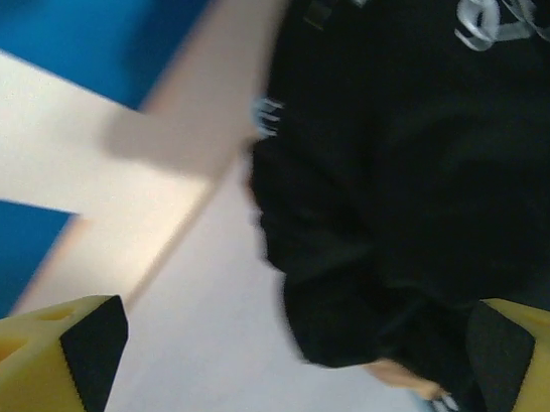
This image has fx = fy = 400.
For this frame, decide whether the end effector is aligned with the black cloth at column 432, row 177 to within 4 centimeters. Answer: No.
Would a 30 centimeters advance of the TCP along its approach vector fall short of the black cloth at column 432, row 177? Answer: No.
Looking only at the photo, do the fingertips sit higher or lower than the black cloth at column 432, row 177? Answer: Lower.
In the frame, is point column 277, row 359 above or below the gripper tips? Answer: Below.
